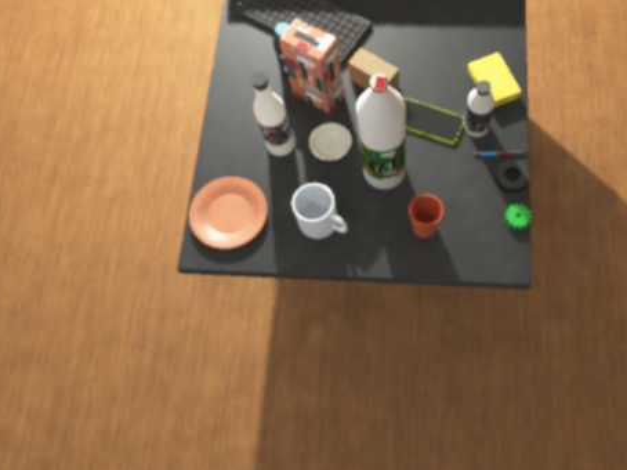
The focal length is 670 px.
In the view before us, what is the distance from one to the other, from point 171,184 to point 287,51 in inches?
37.11

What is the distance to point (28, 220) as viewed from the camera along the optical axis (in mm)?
2214

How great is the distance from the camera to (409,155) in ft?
4.682

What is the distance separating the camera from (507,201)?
135.7 centimetres

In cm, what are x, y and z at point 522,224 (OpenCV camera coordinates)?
(41.8, -2.1, 131.7)

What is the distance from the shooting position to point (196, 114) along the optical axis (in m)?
2.295

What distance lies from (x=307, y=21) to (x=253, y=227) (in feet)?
1.715

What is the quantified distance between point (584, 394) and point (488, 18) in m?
1.022

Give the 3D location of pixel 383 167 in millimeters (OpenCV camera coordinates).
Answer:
(138, -132, 1321)

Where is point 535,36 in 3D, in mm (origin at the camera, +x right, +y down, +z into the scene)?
(750, -671, 2250)

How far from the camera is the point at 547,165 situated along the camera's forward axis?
205.9cm

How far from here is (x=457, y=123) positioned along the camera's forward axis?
1433mm

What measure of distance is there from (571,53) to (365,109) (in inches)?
52.56

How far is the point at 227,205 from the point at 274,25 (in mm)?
460

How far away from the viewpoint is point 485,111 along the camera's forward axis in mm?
1337

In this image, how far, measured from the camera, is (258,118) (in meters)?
1.346

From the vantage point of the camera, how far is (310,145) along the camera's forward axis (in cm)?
143.5

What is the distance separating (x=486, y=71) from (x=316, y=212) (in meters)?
0.484
